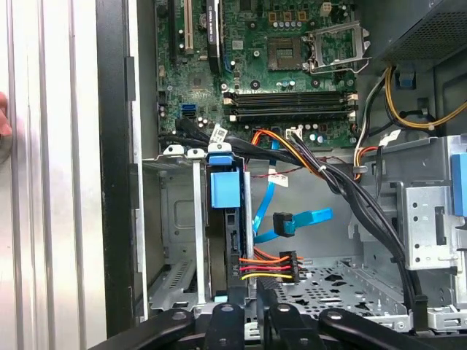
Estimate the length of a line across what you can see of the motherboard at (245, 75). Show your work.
Physical span ≈ 24.4 cm
Endpoints: (157, 75), (356, 75)
Apparent span = 356 - 157 = 199 px
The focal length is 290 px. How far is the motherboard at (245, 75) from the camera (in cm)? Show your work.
Depth = focal length × physical span / apparent span = 290 × 24.4 / 199 = 35.6 cm
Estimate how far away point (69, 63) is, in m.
0.375
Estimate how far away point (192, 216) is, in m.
0.367
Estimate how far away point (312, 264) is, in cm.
36.7
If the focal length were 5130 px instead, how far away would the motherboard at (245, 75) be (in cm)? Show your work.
Depth = focal length × physical span / apparent span = 5130 × 24.4 / 199 = 629.0 cm
